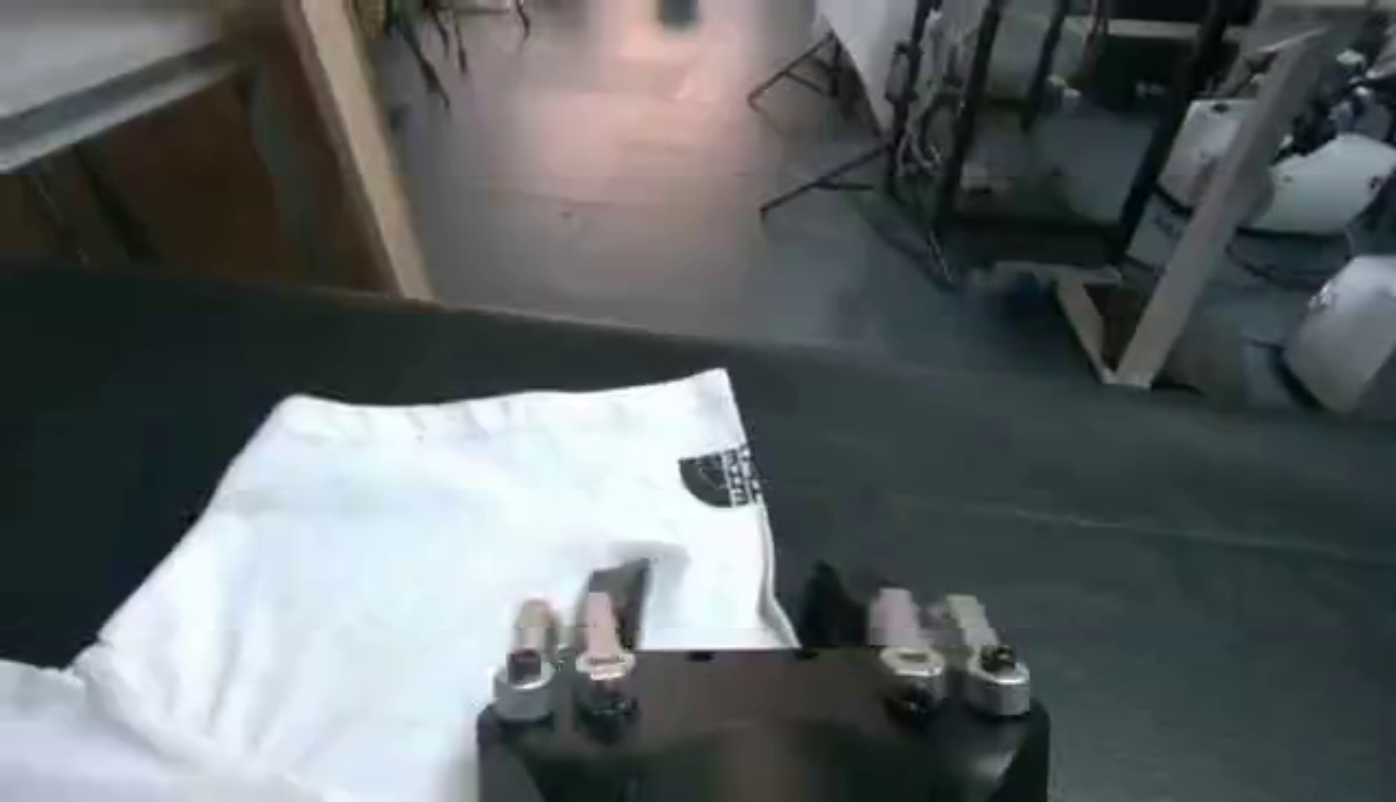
The sleeve at pixel <480, 524> lies at roughly 0.219m from the camera.
The distance separating the sleeve at pixel <480, 524> and the small dark logo at pixel <718, 478> is roughly 0.077m.
The width across the small dark logo at pixel <718, 478> works out to 0.024m.
From the lens, the small dark logo at pixel <718, 478> is about 0.236m away.
